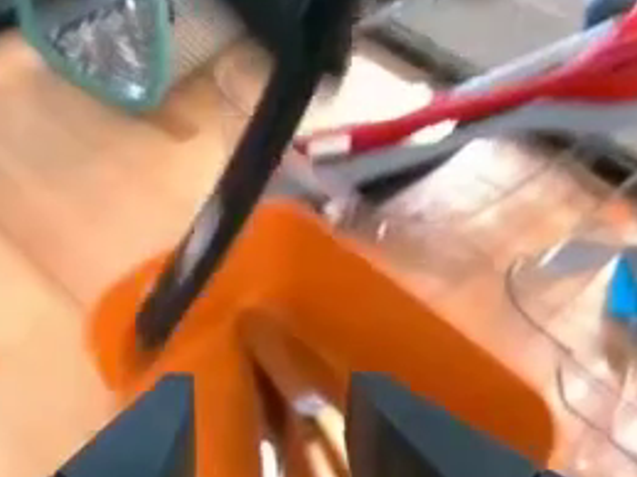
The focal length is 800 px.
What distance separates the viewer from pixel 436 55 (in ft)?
2.20

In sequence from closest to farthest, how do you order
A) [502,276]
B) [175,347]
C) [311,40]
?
1. [311,40]
2. [175,347]
3. [502,276]

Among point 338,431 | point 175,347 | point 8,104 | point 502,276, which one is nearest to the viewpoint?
point 338,431

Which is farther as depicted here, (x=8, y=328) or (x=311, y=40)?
(x=8, y=328)

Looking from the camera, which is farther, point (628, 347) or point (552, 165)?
point (552, 165)

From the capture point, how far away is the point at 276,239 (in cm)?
44.8

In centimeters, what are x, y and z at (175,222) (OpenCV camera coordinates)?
(-9.6, -1.1, 52.7)

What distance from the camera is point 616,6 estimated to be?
54.2 centimetres

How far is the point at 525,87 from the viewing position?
1.680ft

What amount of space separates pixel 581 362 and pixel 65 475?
1.510ft

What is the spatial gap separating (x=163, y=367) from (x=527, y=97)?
0.897 feet

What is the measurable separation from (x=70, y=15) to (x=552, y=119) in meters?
0.37

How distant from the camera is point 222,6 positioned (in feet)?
0.75

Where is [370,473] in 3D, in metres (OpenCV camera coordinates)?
(0.006, 0.028, 0.097)

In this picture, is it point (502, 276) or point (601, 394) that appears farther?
point (502, 276)

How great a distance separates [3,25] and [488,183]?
0.41 m

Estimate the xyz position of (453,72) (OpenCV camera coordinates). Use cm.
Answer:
(10.4, -13.1, 66.2)

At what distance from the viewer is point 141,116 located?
1.954 feet

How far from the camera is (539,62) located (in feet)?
1.71

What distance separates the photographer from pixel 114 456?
3.00 inches

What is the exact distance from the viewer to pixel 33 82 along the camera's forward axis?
60.9cm

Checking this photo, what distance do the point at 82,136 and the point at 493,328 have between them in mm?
314

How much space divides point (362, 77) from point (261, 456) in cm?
36.7
